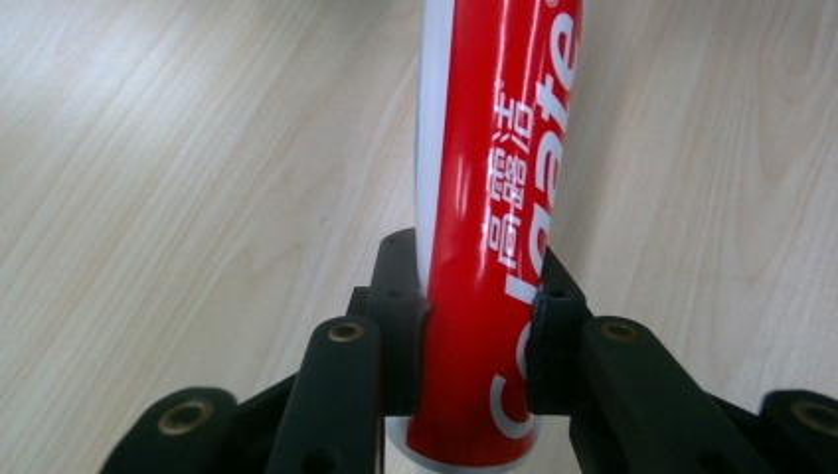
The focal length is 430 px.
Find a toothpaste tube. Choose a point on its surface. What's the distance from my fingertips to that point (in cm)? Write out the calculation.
Where the fingertips would meet: pixel (455, 265), depth ≈ 11.4 cm
Toothpaste tube: pixel (499, 44), depth ≈ 7.5 cm
Forward = object depth − fingertip depth = 7.5 − 11.4 = -3.9 cm
Right of the fingertips ≈ 0.4 cm
Down from the fingertips ≈ -4.1 cm
Distance = √(forward² + right² + down²) = √((-3.9)² + 0.4² + (-4.1)²) = 5.7 cm
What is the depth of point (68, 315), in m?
0.190
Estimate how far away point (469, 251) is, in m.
0.078
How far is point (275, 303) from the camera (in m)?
0.180
